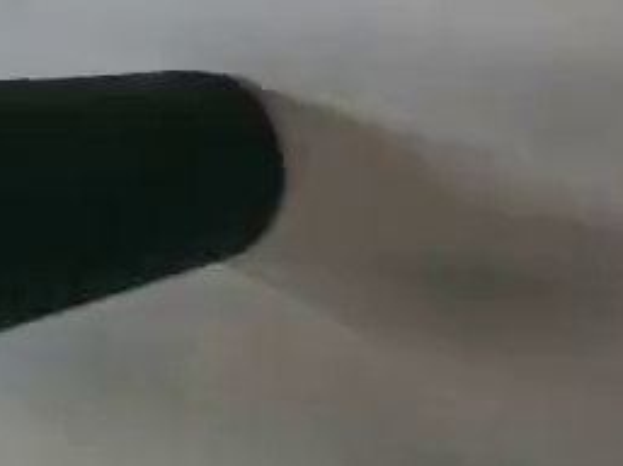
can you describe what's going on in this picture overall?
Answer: a very dark, rounded shape, possibly a gripper finger, reaches in from the left over a pale greyish surface. a soft brownish-grey shadow stretches away from its tip toward the right. nothing else stands out clearly.
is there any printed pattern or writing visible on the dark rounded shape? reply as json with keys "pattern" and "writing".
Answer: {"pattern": "none, looks plain", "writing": false}
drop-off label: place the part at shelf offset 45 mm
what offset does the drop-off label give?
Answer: the label gives an offset of 45 mm.
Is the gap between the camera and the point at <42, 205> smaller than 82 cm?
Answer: Yes.
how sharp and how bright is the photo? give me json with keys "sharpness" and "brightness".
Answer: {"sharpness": "blurry", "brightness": "dim"}
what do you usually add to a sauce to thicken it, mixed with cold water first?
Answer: cornstarch
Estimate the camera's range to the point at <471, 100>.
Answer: 41.2 cm.
